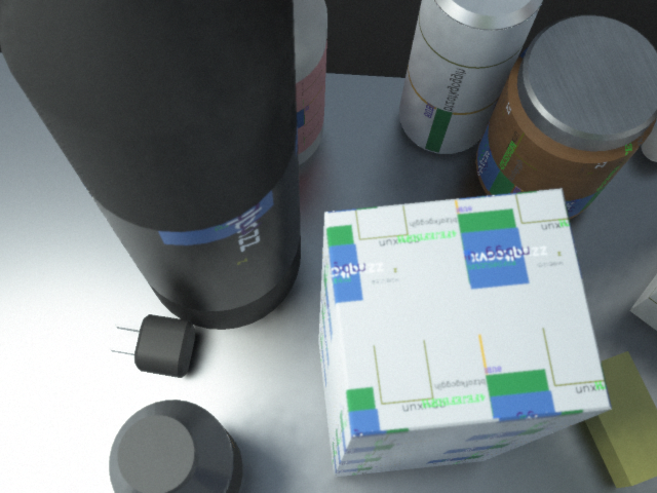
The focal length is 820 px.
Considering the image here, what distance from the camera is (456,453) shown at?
353mm

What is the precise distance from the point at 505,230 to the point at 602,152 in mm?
148

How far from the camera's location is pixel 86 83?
0.714ft

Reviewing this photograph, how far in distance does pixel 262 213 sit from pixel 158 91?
10.4 cm

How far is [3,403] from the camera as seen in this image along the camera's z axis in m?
0.432

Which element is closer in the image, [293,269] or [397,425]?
[397,425]

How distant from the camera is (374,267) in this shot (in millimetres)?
258

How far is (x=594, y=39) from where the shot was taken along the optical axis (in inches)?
15.29

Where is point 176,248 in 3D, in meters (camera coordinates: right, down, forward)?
(-0.059, 0.001, 0.318)

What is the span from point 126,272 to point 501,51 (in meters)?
0.232

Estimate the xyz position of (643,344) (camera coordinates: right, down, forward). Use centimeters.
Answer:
(17.0, 5.3, 45.0)

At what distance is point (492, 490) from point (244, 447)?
5.08 inches

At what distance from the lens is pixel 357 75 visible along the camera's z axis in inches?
19.73

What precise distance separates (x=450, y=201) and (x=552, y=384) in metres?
0.065

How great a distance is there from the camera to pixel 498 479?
1.395 ft

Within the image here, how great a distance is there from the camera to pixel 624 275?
1.518 ft

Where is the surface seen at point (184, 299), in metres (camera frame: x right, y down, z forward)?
(-0.070, 0.026, 0.394)

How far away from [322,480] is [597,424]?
142mm

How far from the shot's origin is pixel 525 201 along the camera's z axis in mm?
267
